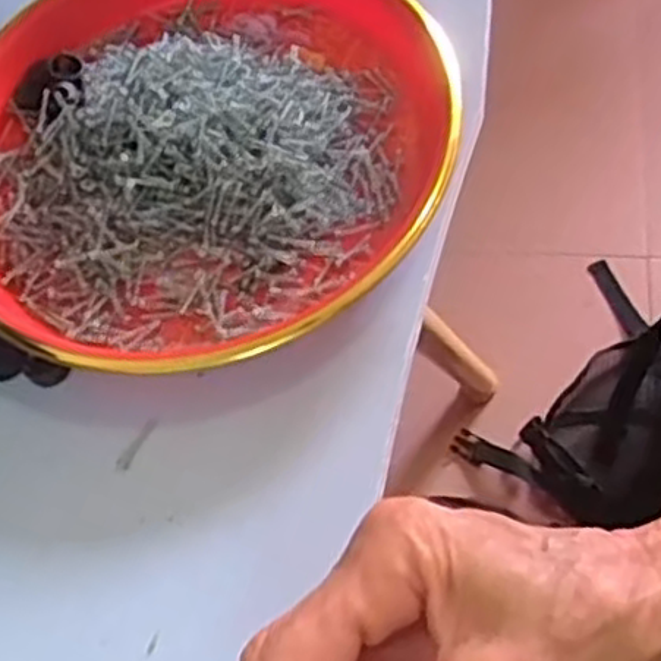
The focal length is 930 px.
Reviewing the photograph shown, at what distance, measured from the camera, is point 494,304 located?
44.74 inches

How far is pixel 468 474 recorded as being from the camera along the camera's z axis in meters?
1.05

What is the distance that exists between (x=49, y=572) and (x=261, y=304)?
0.398 feet

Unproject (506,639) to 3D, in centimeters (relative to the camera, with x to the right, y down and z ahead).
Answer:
(4.4, 7.6, 23.5)

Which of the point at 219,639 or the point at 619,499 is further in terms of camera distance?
the point at 619,499

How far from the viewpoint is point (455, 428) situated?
3.538ft

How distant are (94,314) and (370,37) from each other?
174 mm

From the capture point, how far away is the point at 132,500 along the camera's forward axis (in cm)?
35.1

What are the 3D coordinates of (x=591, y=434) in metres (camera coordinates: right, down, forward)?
(0.297, 0.117, 1.045)

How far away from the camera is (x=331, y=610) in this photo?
250 mm

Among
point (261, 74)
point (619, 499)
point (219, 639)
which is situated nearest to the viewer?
point (219, 639)

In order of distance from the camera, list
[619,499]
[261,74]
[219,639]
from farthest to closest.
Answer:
1. [619,499]
2. [261,74]
3. [219,639]

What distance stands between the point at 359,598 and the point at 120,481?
0.14 metres

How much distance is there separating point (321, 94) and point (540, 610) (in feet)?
0.80

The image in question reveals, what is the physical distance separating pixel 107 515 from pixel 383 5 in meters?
0.24

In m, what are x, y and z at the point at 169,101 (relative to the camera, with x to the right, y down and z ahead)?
(-0.065, -0.095, 0.386)

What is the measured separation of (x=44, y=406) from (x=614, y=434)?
31.56 inches

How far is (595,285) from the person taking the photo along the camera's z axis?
45.14 inches

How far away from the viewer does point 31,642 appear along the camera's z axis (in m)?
0.34

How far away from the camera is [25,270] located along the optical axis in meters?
0.39

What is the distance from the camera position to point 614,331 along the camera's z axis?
1.11 m

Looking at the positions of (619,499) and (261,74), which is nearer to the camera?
(261,74)
